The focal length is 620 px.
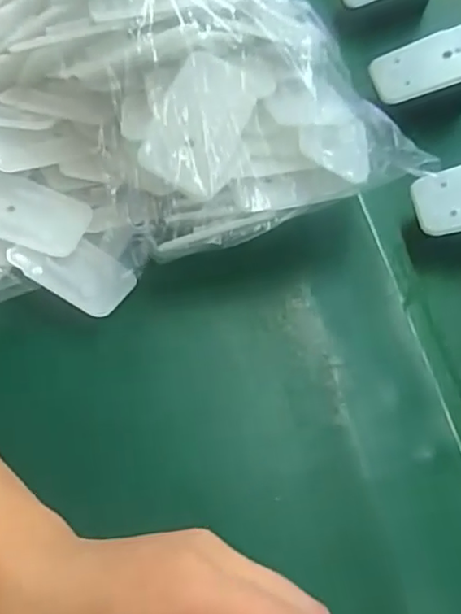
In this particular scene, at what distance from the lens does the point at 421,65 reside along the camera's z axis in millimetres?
418

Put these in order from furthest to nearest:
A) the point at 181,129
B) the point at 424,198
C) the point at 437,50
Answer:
1. the point at 437,50
2. the point at 424,198
3. the point at 181,129

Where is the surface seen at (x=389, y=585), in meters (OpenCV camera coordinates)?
(0.075, 0.134, 0.303)

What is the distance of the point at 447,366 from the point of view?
0.353m

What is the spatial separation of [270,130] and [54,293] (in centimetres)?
14.9

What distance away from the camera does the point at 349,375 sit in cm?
33.8

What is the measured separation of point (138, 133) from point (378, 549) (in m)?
0.246

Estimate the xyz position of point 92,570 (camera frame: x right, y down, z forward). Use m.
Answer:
(-0.047, 0.089, 0.203)

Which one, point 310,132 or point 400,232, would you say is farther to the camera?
point 400,232

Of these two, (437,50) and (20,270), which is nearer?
(20,270)

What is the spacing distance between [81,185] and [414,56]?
230 mm

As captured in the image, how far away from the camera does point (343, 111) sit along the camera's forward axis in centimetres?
33.9

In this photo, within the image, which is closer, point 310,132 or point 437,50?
point 310,132

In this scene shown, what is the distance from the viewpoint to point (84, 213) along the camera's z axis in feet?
1.191

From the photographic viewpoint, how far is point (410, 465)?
31.7 cm

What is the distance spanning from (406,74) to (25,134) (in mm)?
246

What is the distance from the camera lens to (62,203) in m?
0.364

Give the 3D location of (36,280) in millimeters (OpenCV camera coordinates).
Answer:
(-109, -15, 340)

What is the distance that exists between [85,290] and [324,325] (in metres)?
0.135

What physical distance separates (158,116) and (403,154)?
129 mm

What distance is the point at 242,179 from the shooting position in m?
0.337

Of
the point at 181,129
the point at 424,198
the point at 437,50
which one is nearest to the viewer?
the point at 181,129

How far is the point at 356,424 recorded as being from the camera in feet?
1.073
